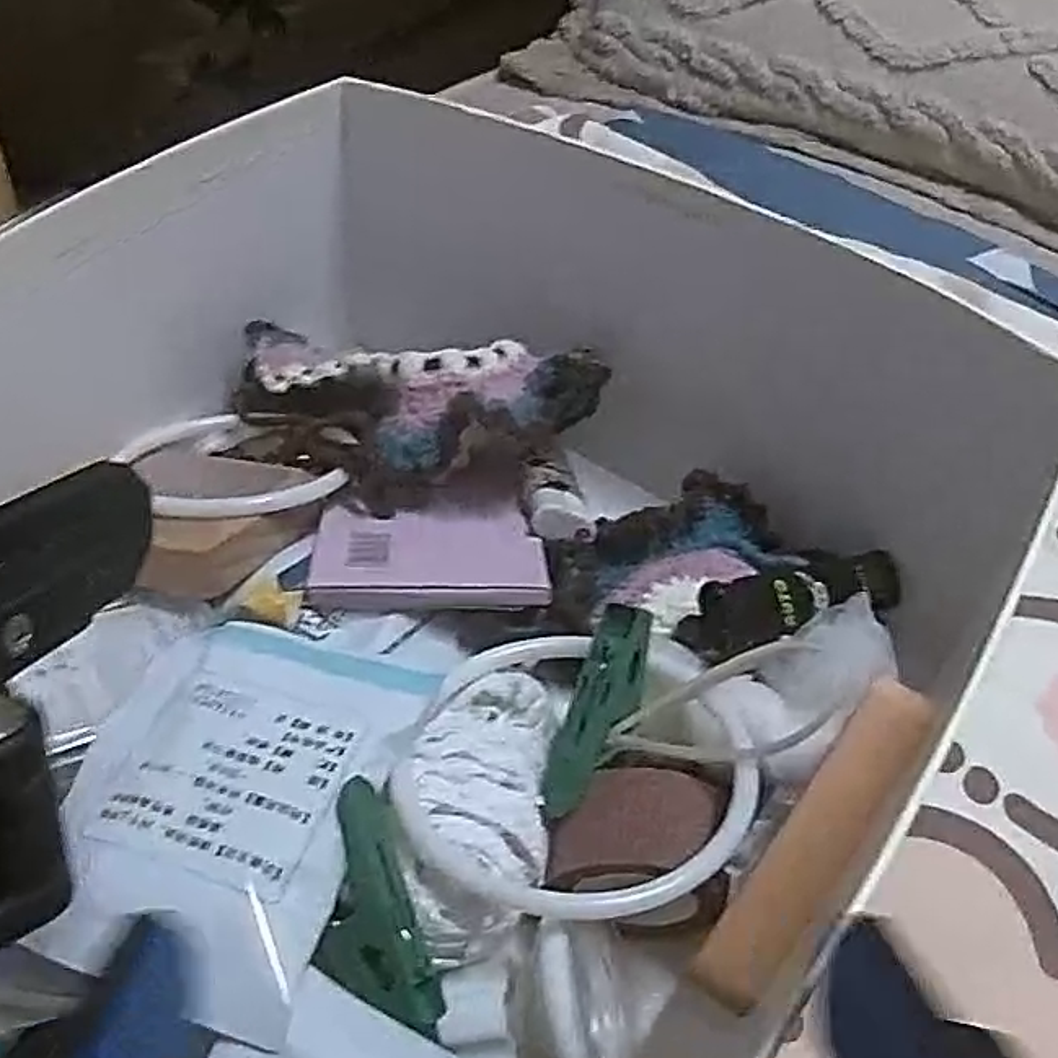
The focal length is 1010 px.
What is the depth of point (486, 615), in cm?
27.3
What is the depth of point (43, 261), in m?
0.248
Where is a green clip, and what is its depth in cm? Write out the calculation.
Pixel: (613, 672)
Endpoints: (558, 820), (639, 610)
Size in the image = √((639 - 558)² + (820 - 610)²) = 225 px
Real size ≈ 5.4 cm
Distance = focal length × real size / size in the image = 1010 × 5.4 / 225 = 24.2 cm
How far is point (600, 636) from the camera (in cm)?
24.0
